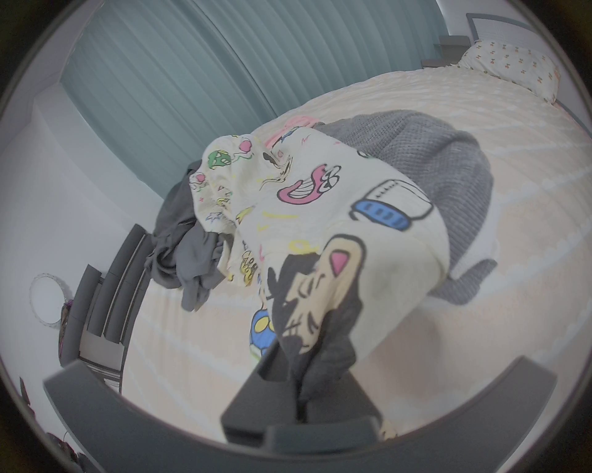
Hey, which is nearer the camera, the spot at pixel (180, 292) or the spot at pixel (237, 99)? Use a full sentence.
Of the spot at pixel (180, 292) and the spot at pixel (237, 99), the lower depth value goes to the spot at pixel (180, 292).
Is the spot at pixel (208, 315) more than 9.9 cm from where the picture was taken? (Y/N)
Y.
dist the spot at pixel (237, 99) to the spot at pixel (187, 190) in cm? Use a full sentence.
Measured point to point, the spot at pixel (237, 99) and the spot at pixel (187, 190) are 118.7 cm apart.
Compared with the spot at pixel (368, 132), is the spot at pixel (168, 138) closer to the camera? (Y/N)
N.
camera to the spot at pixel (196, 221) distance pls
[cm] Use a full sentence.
Along the camera's viewing axis, the spot at pixel (196, 221) is 24.5 cm out.
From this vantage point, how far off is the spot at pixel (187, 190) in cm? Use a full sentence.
Seen from the camera, the spot at pixel (187, 190) lies at a depth of 25.6 cm.
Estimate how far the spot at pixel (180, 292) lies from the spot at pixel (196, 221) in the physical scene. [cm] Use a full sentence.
The Euclidean distance from the spot at pixel (196, 221) to the spot at pixel (180, 292) measures 14.1 cm.
